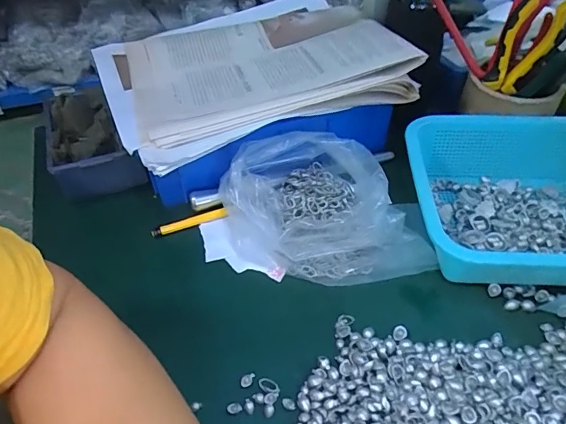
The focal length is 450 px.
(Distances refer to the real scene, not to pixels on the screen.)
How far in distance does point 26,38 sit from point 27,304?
253.8 cm

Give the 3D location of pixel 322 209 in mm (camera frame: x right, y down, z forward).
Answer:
(38, -3, 437)

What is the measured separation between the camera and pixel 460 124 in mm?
461

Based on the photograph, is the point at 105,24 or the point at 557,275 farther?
the point at 105,24

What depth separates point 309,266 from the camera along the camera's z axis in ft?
1.394

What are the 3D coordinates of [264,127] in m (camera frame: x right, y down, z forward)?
(-0.017, -0.080, 0.426)

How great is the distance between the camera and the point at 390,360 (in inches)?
14.12

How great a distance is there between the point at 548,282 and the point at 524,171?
0.135 meters

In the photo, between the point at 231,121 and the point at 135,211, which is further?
the point at 135,211

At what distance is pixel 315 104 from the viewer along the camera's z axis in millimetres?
435

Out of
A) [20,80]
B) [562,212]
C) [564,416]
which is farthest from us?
[20,80]

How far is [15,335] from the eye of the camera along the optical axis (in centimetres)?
23.4

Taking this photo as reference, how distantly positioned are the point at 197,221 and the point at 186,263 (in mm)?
46

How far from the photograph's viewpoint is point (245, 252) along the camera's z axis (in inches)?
17.33

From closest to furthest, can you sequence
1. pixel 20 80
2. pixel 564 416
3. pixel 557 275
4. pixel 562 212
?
pixel 564 416, pixel 557 275, pixel 562 212, pixel 20 80

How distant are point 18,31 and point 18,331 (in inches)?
100.70

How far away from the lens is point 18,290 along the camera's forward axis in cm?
24.2

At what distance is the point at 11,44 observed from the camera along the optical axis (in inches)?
91.40

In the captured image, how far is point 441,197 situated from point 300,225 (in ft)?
0.524

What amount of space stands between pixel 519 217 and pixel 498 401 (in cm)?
20.4

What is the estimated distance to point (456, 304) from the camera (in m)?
0.400

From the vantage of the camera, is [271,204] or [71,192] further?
[71,192]

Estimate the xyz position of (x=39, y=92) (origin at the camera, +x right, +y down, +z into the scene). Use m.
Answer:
(-1.219, -0.598, 2.262)
